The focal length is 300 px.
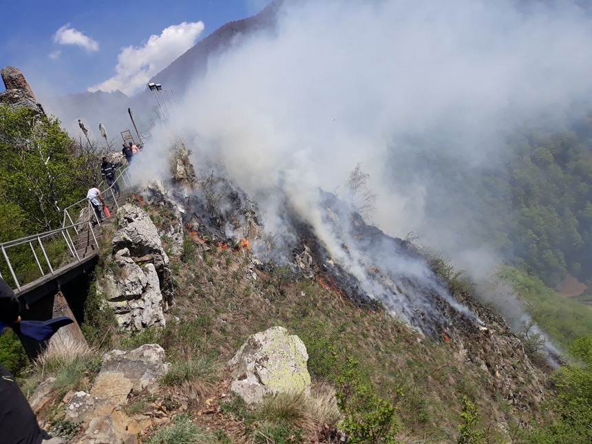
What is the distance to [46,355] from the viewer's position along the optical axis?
6301 mm

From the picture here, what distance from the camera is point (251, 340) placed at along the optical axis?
627 cm

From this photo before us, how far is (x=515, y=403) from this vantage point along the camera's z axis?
60.4ft

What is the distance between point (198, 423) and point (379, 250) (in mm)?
24910

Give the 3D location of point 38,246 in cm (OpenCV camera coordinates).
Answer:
(-1138, 106, 1345)

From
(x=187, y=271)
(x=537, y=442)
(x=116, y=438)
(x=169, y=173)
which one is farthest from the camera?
(x=169, y=173)

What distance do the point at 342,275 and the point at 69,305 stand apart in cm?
1614

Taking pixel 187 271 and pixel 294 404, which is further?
pixel 187 271

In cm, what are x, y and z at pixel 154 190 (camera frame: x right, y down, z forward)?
(-745, -167, 1603)

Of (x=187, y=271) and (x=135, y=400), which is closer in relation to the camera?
(x=135, y=400)

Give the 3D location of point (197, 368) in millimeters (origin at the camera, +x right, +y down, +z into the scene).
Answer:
(-1810, 2687, 5582)

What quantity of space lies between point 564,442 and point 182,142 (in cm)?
2348

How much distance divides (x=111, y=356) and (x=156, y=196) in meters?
11.4

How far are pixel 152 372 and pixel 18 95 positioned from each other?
35174 mm

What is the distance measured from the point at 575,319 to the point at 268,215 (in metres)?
65.1

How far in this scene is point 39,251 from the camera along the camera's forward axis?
1238cm

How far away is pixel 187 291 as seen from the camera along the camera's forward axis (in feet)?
42.7

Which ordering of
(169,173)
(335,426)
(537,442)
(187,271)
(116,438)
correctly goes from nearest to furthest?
(116,438), (335,426), (537,442), (187,271), (169,173)

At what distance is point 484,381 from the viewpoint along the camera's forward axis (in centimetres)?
1806

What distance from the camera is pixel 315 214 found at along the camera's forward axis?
25.1 metres

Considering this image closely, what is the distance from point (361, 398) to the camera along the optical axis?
14.3 ft

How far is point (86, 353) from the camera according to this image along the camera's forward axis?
6441mm
